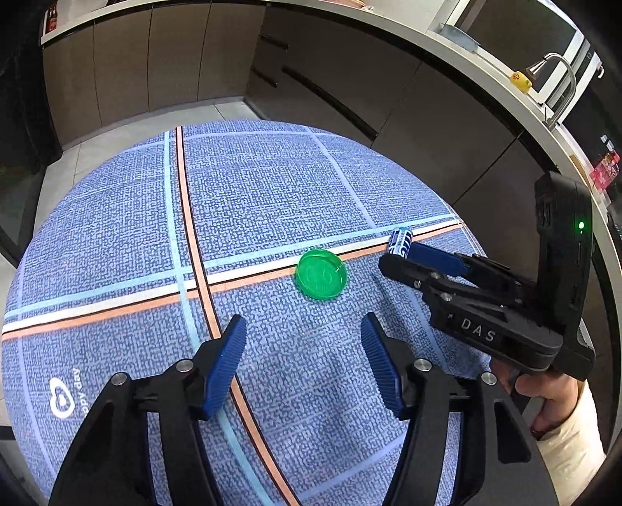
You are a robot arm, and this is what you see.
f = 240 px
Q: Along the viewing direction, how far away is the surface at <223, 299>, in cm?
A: 14.5 cm
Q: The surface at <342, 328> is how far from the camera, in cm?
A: 16.0 cm
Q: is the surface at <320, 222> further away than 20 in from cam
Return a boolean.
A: false
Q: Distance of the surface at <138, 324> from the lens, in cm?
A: 11.8 cm
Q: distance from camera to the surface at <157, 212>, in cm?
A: 15.7 cm
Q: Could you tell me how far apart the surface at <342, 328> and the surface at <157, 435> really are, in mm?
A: 142 mm
